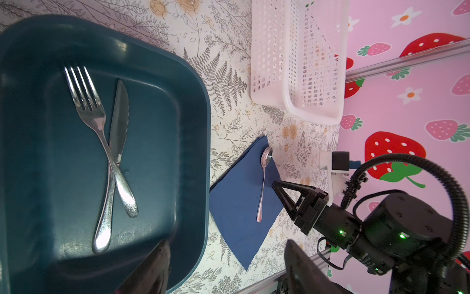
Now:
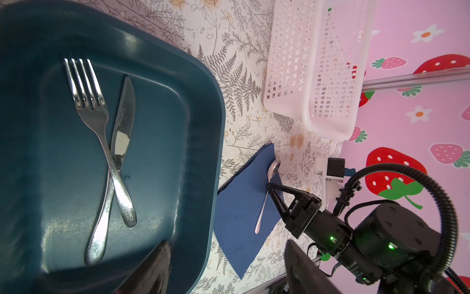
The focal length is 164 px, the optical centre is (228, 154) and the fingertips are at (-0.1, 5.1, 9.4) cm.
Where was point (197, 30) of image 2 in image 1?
[180, 35]
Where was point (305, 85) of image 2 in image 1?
[283, 73]
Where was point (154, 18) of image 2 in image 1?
[140, 28]
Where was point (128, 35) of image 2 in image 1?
[119, 42]
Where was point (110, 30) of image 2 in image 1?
[103, 39]
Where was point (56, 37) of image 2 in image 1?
[56, 48]
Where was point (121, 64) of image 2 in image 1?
[113, 69]
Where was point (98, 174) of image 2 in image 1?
[99, 168]
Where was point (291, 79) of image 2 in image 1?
[272, 70]
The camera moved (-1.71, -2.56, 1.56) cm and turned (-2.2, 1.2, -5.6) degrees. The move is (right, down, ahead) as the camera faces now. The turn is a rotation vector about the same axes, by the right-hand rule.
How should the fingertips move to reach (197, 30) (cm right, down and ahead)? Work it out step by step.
Same point in image 1: (180, 35)
Lens distortion: small
With the camera's turn undone = (180, 35) rotated by (2.2, -1.2, 5.6) degrees = (187, 20)
Disparity in x = 187 − 197 = -10 px
Pixels from centre = 187 − 228 = -41 px
Depth = (focal length × move right − pixels from centre × move ahead) / disparity = (164 × (-1.71) − (-41) × 1.56) / (-10) = (-280.44 − (-63.96)) / (-10) = -216.48 / (-10) = 21.6 cm
Right of the camera ≈ -4.1 cm
Down from the camera ≈ -15.3 cm
Offset = (right, down, depth) − fingertips = (-4.1, -15.3, 21.6) − (-0.1, 5.1, 9.4) = (-4.0, -20.4, 12.2) cm
Would closing now pinch that exact spot? no
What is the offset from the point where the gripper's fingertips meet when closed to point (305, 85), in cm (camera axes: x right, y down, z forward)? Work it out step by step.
Same point in image 1: (283, 73)
Lens distortion: small
With the camera's turn undone = (283, 73) rotated by (2.2, -1.2, 5.6) degrees = (288, 71)
Disparity in x = 288 − 305 = -17 px
Pixels from centre = 288 − 228 = 60 px
Depth = (focal length × move right − pixels from centre × move ahead) / disparity = (164 × (-1.71) − 60 × 1.56) / (-17) = (-280.44 − 93.6) / (-17) = -374.04 / (-17) = 22.0 cm
Right of the camera ≈ 10.4 cm
Down from the camera ≈ -8.7 cm
Offset = (right, down, depth) − fingertips = (10.4, -8.7, 22.0) − (-0.1, 5.1, 9.4) = (10.5, -13.8, 12.6) cm
Would closing now pinch that exact spot? no
